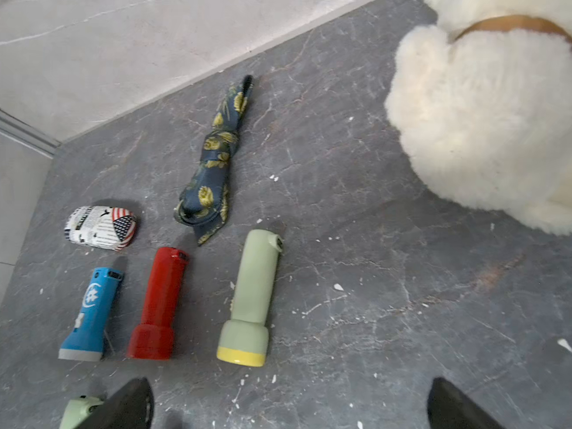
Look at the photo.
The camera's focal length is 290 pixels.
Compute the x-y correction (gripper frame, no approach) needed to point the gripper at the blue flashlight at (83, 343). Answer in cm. left: 26.7 cm / down: 20.2 cm
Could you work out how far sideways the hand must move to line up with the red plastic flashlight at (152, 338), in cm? left: 15.5 cm
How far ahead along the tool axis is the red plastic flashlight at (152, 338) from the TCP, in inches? 6.7 in
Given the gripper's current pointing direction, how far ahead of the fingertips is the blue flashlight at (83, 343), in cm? 20.4 cm
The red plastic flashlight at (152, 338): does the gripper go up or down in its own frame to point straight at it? down
